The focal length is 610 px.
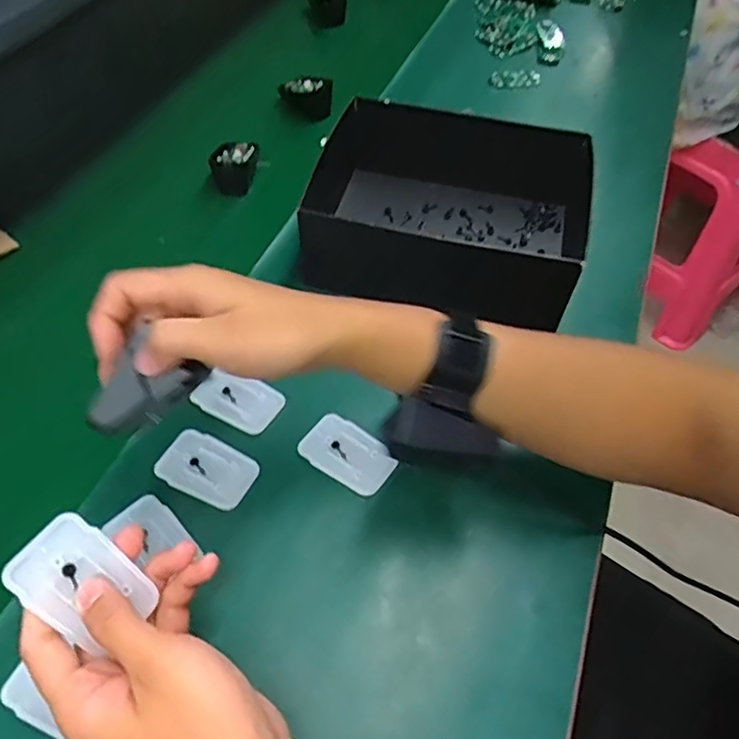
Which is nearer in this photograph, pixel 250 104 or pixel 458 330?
pixel 458 330

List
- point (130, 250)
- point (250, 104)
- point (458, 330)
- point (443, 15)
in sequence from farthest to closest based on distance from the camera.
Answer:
point (443, 15) → point (250, 104) → point (130, 250) → point (458, 330)

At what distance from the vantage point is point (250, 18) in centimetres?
100.3

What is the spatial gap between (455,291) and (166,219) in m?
0.342

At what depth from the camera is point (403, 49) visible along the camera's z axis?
2.940ft

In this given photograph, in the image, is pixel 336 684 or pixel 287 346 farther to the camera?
pixel 336 684

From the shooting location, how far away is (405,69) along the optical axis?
2.841 feet

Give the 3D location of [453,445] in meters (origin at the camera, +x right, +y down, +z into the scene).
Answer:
(0.049, 0.044, 0.353)

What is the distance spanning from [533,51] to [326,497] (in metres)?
0.720

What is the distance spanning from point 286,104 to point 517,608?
63.2cm

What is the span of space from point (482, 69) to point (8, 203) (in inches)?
23.87

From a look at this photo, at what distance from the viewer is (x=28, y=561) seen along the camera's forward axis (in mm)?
299

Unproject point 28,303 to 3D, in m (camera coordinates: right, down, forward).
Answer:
(-0.360, -0.070, 0.644)

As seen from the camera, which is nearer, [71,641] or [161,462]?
[71,641]

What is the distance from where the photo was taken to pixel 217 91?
0.828 meters

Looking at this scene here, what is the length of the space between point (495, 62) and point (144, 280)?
26.80 inches

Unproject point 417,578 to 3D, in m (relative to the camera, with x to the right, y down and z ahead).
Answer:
(0.032, 0.138, 0.405)

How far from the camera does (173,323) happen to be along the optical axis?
0.312m

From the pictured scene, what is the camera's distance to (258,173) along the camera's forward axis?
668 mm

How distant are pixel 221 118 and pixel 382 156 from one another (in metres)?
0.249

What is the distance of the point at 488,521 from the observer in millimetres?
423

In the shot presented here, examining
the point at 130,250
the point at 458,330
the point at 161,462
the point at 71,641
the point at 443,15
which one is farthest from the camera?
the point at 443,15

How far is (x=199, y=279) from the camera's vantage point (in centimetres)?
33.6
